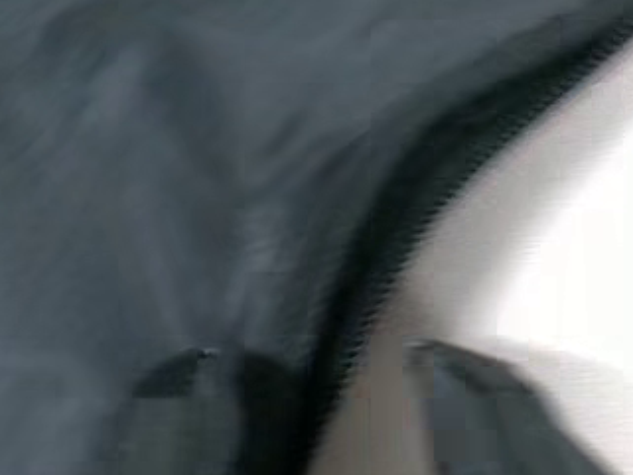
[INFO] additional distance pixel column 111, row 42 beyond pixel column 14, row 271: 1 inch
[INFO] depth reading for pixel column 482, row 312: 5 inches
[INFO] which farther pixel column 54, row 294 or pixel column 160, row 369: Pixel column 54, row 294
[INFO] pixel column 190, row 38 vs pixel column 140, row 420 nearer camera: Pixel column 140, row 420
